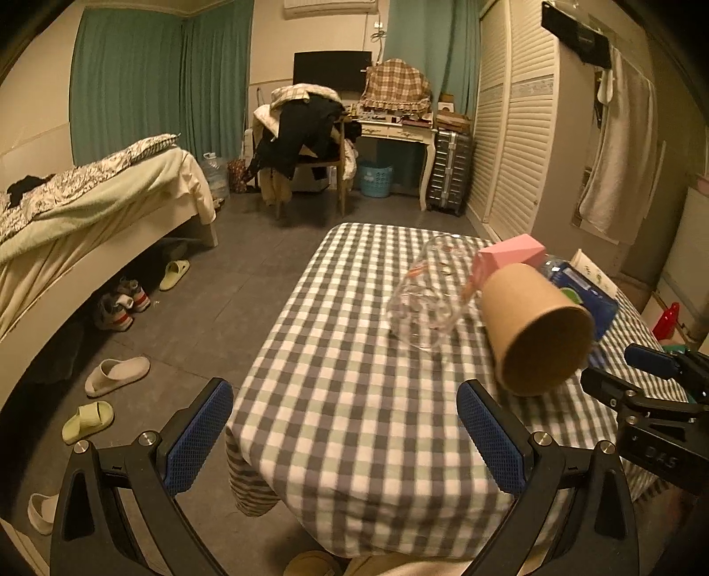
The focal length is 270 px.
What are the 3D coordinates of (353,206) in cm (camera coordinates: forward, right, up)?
(204.4, 7.0, 76.4)

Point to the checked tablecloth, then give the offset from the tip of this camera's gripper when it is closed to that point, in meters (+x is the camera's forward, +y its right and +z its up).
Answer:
(355, 399), offset (0.048, 0.007, -0.030)

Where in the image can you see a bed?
(89,213)

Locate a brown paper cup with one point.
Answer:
[534, 328]

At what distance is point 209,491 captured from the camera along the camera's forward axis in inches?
18.68

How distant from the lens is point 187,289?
110.4cm

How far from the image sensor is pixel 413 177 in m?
2.215

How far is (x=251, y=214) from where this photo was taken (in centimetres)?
186.6

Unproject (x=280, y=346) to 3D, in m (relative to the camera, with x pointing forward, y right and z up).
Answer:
(0.214, -0.052, -0.034)

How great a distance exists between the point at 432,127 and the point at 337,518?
7.571 ft

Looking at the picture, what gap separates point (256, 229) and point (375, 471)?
5.625ft

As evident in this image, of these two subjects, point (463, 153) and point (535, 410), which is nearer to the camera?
point (535, 410)

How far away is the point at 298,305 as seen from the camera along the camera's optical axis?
257 mm

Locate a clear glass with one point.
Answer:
[426, 306]

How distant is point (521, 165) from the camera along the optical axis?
1.108 m

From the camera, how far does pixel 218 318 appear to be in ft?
3.171

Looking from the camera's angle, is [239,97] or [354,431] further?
[239,97]

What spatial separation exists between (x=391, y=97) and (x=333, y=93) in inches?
31.76

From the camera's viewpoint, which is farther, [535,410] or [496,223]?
[496,223]

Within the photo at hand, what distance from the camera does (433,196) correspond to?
6.638ft

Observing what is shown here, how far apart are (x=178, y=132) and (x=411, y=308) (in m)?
3.544
